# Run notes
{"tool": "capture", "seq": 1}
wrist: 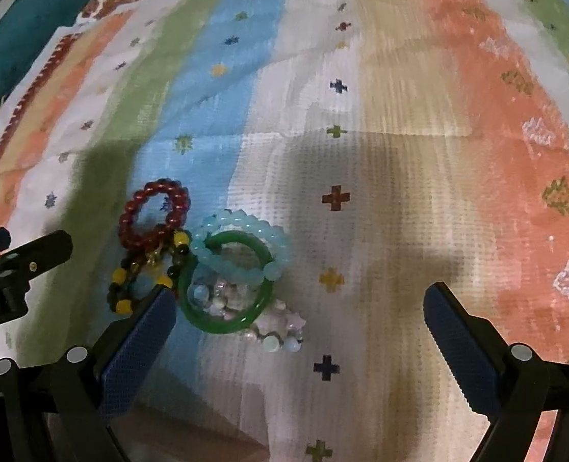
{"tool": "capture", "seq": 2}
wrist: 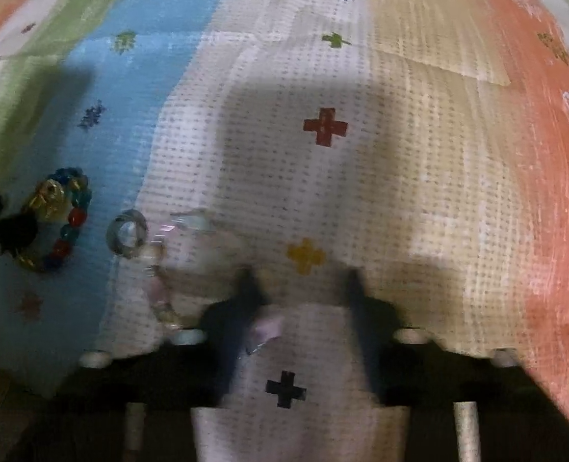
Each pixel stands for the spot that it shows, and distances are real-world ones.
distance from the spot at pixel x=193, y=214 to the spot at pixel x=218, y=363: 7.3cm
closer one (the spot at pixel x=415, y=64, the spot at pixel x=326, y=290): The spot at pixel x=326, y=290
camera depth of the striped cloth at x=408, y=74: 14.5cm
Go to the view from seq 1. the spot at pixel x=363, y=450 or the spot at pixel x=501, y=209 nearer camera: The spot at pixel x=363, y=450
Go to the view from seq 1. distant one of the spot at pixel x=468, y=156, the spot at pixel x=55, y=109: The spot at pixel x=55, y=109
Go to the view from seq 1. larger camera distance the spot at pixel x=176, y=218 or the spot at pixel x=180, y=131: The spot at pixel x=180, y=131
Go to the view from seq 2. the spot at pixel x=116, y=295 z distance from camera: 12.8cm
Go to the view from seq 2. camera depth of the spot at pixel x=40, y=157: 15.1cm
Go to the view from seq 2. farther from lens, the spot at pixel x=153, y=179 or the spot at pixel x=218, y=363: The spot at pixel x=153, y=179
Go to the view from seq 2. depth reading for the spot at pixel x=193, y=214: 13.3cm
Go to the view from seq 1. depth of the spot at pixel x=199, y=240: 22.6cm
